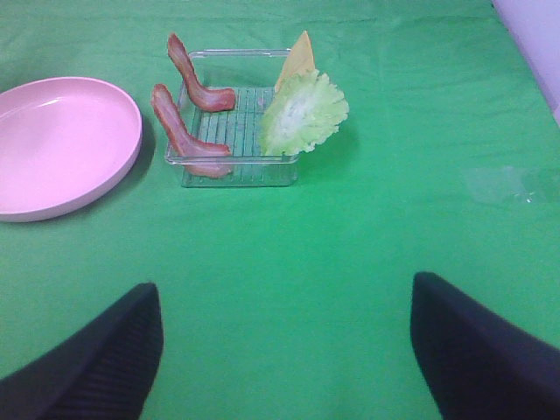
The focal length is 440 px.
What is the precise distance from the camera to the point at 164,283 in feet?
1.272

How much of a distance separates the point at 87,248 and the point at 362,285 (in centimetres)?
25.6

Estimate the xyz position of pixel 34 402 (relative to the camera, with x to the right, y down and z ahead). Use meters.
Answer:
(-0.037, 0.031, 0.066)

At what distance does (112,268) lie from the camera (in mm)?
398

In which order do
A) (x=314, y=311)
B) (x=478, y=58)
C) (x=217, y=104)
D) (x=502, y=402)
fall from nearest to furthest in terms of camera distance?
(x=502, y=402) < (x=314, y=311) < (x=217, y=104) < (x=478, y=58)

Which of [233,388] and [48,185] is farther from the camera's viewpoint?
[48,185]

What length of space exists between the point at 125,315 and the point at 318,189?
0.368m

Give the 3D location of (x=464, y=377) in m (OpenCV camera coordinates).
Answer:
(0.038, 0.038, 0.092)

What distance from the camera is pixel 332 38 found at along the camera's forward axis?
639mm

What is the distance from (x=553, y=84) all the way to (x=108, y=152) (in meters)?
0.548

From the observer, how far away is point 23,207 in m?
0.434

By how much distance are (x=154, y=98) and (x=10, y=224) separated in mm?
188

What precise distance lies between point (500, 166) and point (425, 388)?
26.0cm

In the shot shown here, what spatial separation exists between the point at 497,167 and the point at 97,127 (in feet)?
1.470

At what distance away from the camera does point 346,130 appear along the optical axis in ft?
1.684

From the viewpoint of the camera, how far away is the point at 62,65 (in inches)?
23.83

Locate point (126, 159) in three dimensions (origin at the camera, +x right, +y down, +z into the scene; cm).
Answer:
(-15.8, -3.5, 45.0)

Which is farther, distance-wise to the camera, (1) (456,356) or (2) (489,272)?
(2) (489,272)

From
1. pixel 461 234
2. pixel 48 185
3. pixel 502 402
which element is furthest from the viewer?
pixel 48 185

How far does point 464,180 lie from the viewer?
0.459 m

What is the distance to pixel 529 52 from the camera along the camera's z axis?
24.05 inches

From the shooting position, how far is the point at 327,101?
1.476 feet
